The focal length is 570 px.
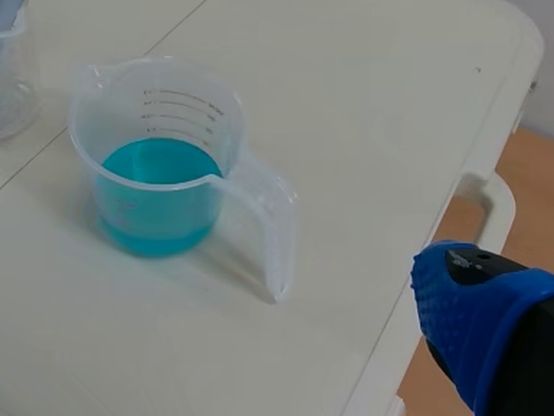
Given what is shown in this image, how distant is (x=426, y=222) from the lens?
0.40m

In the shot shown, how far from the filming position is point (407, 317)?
35.2cm

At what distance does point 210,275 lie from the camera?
347 mm

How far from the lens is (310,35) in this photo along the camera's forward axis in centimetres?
50.2

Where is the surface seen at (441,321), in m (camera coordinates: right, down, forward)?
(0.030, 0.021, 0.105)

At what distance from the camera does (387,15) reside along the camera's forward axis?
0.53 meters

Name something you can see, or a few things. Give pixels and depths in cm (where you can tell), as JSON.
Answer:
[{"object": "blue beaker", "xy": [160, 148]}, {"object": "plate", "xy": [2, 12], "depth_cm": 34.7}]

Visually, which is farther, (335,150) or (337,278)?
(335,150)

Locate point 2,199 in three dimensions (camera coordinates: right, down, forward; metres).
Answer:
(-0.179, -0.006, 0.355)

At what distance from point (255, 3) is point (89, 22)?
0.15 meters

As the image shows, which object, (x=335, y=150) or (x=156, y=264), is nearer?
(x=156, y=264)

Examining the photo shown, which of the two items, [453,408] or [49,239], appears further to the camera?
[453,408]

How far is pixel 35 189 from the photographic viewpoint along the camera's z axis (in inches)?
14.34

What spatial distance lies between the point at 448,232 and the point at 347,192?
3.50 inches

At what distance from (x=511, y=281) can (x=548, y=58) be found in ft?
2.37

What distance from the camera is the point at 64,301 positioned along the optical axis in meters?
0.32

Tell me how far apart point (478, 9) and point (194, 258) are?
388mm

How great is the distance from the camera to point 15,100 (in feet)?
1.19
